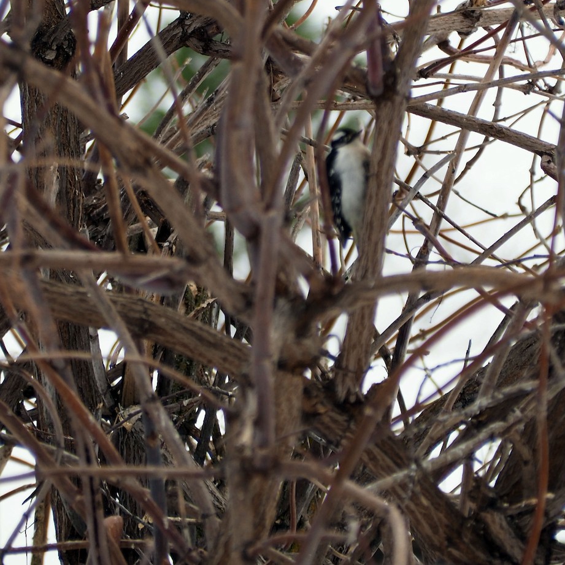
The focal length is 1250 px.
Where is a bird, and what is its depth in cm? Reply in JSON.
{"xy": [347, 181], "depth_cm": 151.8}
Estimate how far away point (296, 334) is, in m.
1.009
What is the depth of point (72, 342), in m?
1.379
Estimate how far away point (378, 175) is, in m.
1.065
